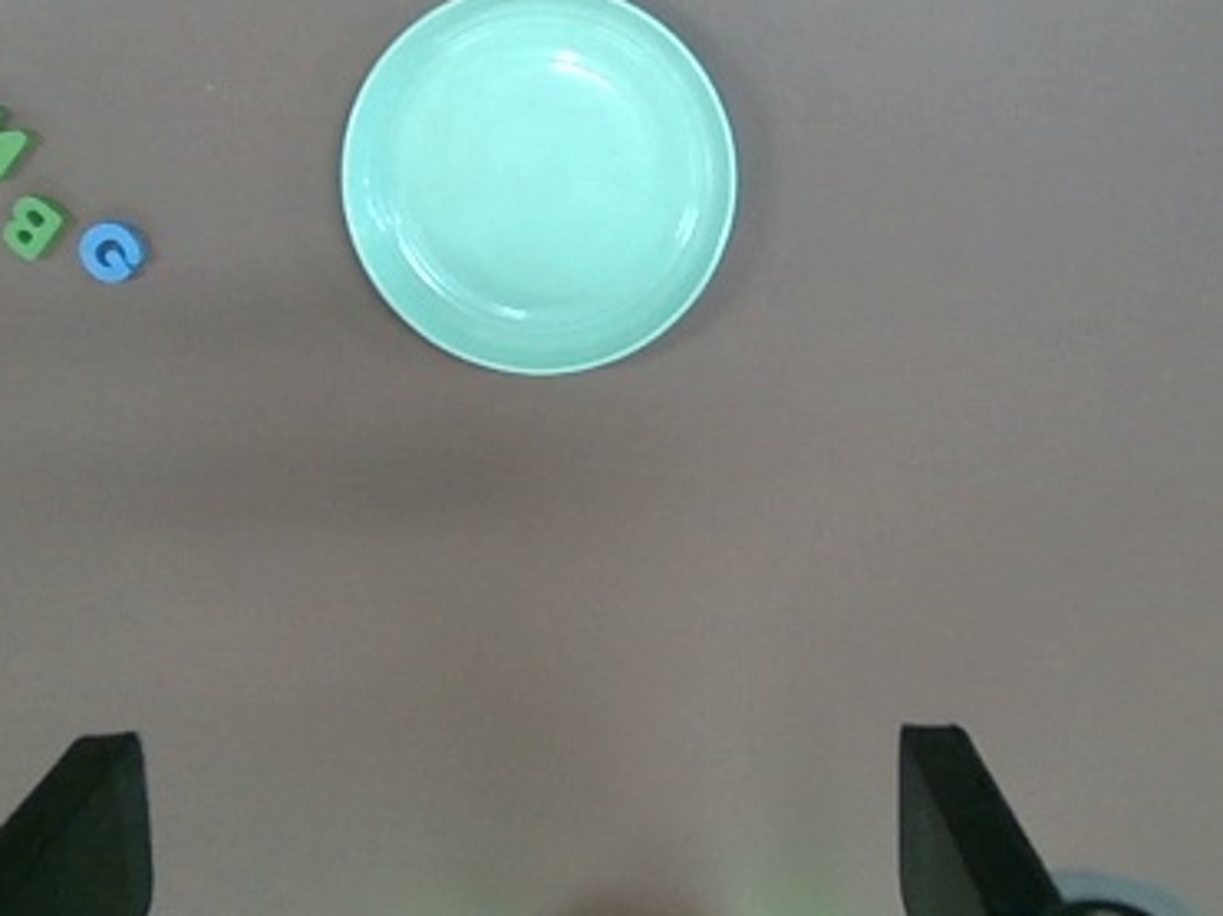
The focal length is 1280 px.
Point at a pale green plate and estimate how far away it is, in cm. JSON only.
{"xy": [538, 176], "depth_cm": 66.2}
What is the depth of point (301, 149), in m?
0.67
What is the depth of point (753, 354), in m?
0.68
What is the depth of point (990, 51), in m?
0.65
